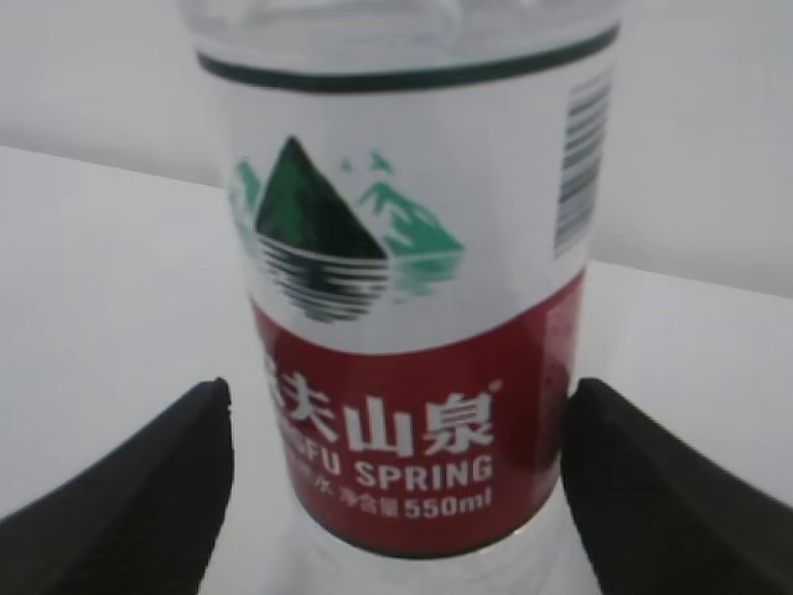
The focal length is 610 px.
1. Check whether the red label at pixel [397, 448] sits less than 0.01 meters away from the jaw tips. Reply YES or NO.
NO
